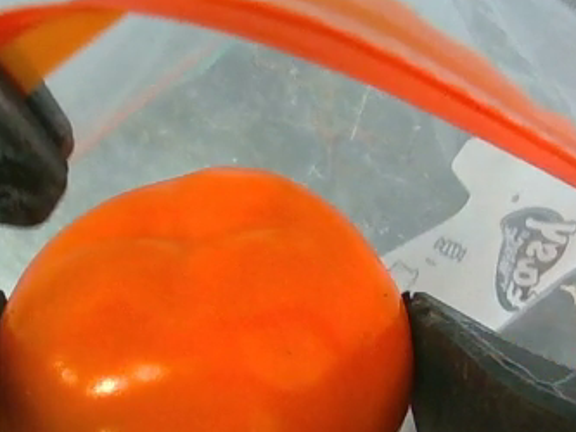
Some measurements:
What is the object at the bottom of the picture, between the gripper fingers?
A round orange fruit or vegetable, possibly a tomato or persimmon.
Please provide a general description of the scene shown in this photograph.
A round, glossy fruit or vegetable is positioned between the dark fingers of a gripper. Behind it is a translucent plastic bag with a brightly coloured edge and a pale area bearing printed text and a dark logo.
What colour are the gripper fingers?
The gripper fingers are black or dark grey.
